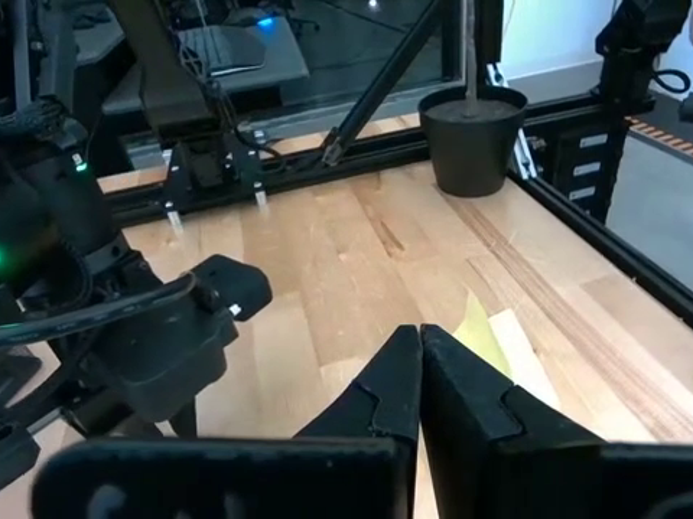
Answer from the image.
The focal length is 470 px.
Prompt: depth of the point at (147, 140)
A: 85.4 cm
B: 46.2 cm
Response: A

Prompt: Camera-to-pale wooden tabletop near (371, 253) range?
A: 21.8 cm
B: 103.1 cm
C: 47.4 cm
Response: C

Prompt: What's the depth to the point at (685, 387)?
A: 30.2 cm
B: 15.6 cm
C: 58.4 cm
D: 113.1 cm
Response: A

Prompt: What distance is the point at (65, 22) from the camera at?
A: 46.4 cm
B: 22.2 cm
Response: B

Prompt: Depth estimate for the point at (360, 480), please.
A: 6.8 cm
B: 3.5 cm
C: 13.4 cm
D: 1.8 cm
Response: B

Prompt: camera to the point at (643, 124) longer than camera to the point at (290, 185)?
A: No
B: Yes
Response: B

Prompt: Tell me how far into the scene the point at (436, 185) sits, measured from the camera.
A: 180.8 cm
B: 57.2 cm
C: 83.9 cm
D: 123.2 cm
Response: B

